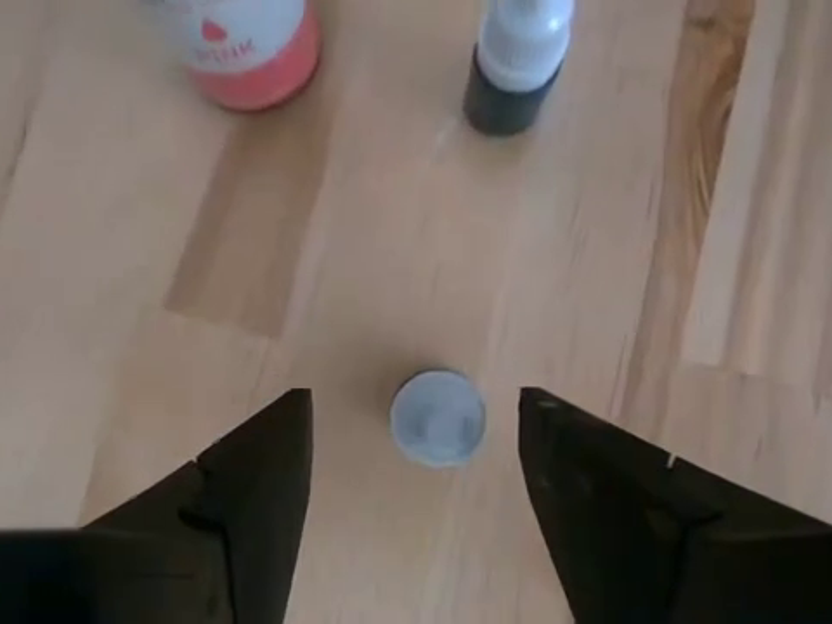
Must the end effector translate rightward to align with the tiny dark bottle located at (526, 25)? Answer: yep
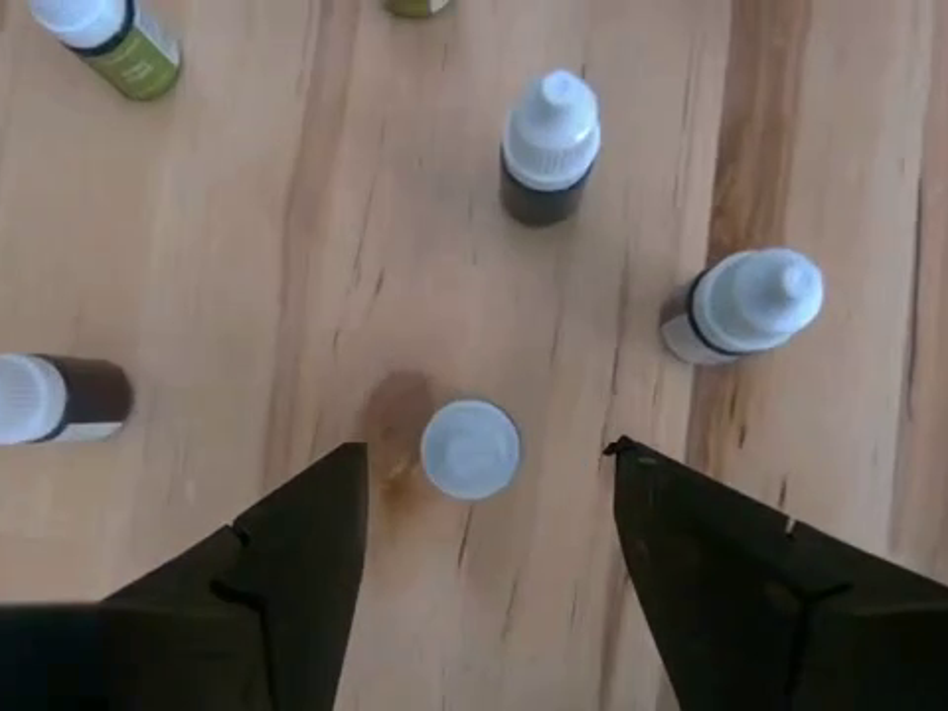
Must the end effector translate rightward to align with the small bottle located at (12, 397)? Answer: nope
